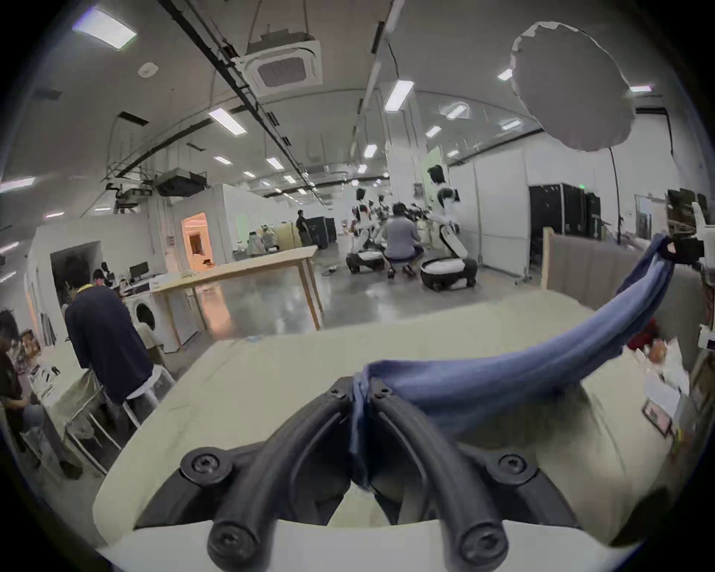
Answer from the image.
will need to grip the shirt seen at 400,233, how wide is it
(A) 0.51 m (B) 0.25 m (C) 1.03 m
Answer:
(A) 0.51 m
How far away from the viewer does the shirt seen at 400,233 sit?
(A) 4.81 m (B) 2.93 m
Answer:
(B) 2.93 m
